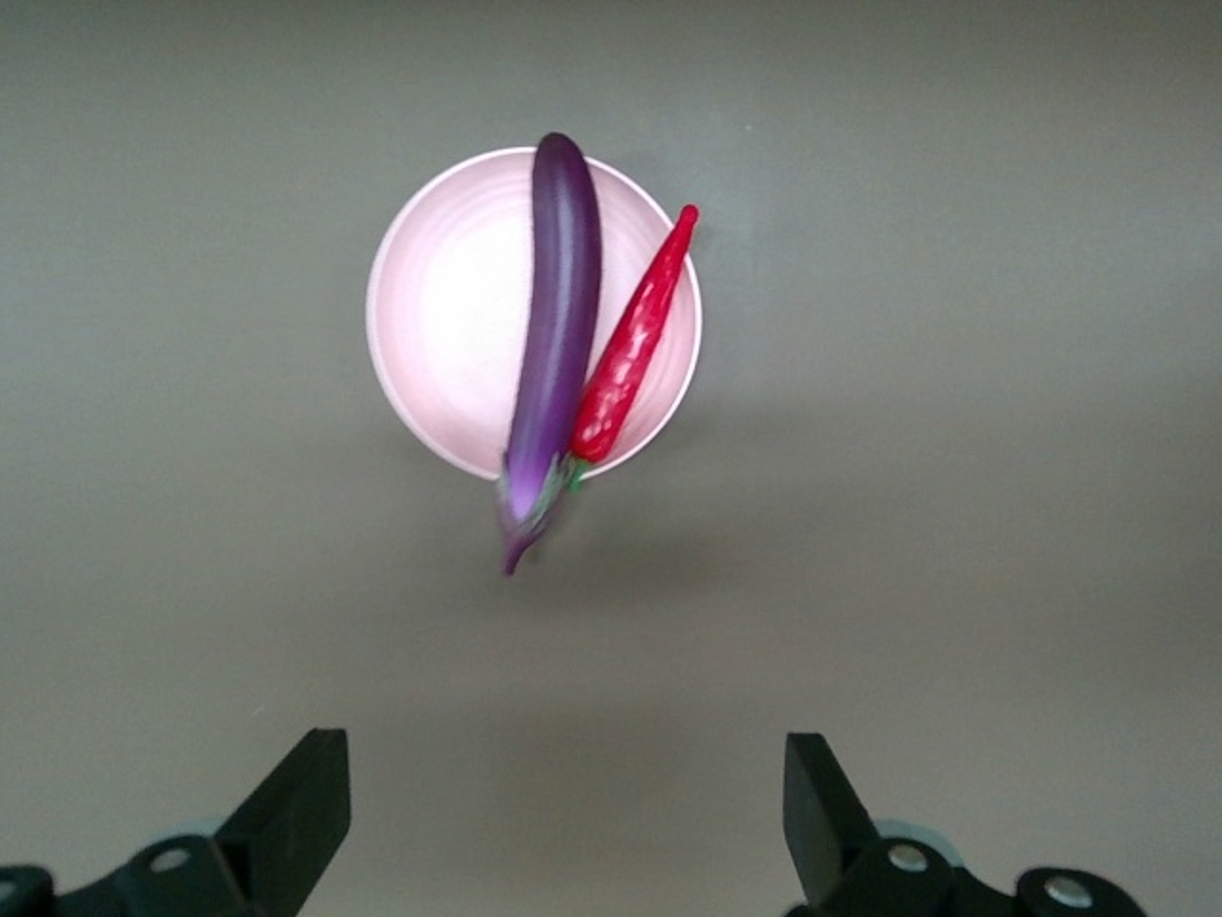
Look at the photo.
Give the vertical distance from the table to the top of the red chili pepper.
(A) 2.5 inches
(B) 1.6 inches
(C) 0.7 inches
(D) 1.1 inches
(B)
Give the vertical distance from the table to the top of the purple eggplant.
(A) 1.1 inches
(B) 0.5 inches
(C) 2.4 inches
(C)
